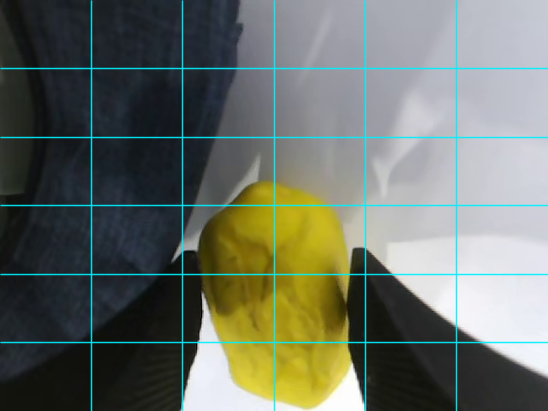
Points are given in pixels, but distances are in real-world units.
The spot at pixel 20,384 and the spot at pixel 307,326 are 3 inches apart.
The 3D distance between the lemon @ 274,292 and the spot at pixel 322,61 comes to 3 inches.
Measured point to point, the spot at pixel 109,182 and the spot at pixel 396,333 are 4 inches apart.
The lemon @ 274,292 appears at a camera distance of 5 inches.
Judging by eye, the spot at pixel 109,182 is 6 inches from the camera.
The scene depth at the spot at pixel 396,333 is 3 inches.
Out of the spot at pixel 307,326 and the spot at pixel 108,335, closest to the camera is the spot at pixel 108,335.
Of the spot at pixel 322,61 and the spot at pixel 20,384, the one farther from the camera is the spot at pixel 322,61.
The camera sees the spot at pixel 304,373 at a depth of 5 inches.
